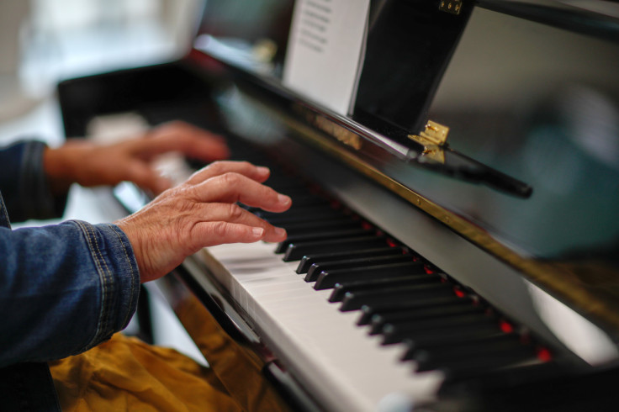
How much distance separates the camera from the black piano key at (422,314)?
0.657 meters

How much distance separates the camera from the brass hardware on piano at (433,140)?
0.769 meters

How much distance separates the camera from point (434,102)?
0.777 meters

